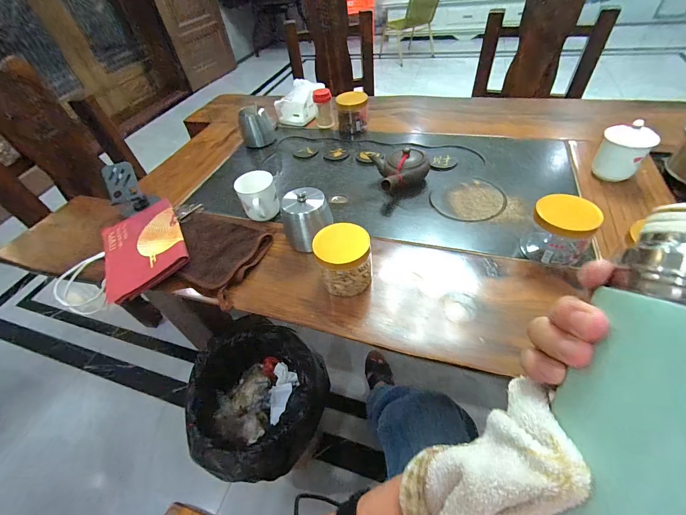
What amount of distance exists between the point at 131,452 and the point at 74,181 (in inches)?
35.90

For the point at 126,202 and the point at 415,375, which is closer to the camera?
the point at 126,202

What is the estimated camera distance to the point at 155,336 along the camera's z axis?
1.379m

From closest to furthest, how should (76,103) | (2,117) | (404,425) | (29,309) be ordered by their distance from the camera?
(404,425) → (2,117) → (76,103) → (29,309)

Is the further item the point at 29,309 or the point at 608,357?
the point at 29,309

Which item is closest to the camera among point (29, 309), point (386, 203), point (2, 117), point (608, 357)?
point (608, 357)

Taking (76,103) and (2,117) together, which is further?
(76,103)

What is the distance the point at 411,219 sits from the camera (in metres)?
0.589

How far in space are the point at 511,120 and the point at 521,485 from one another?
0.842 metres

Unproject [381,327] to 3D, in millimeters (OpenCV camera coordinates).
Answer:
(55, 100, 445)

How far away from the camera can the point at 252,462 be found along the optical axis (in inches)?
25.23

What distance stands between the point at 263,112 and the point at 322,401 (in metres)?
0.756

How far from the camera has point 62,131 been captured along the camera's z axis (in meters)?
1.006

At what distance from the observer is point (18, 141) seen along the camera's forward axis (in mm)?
890

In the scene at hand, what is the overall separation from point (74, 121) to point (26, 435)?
3.475ft

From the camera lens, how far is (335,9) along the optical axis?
1.394 m

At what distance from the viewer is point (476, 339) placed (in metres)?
0.412

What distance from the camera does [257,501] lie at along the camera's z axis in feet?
3.039

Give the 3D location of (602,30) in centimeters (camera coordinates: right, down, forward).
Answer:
(89.3, -77.7, 106.4)

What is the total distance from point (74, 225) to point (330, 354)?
2.674 ft

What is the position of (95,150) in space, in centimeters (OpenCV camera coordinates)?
(-88.8, -38.1, 111.0)

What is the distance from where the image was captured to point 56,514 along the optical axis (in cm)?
87.0

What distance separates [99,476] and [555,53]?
210.7 cm
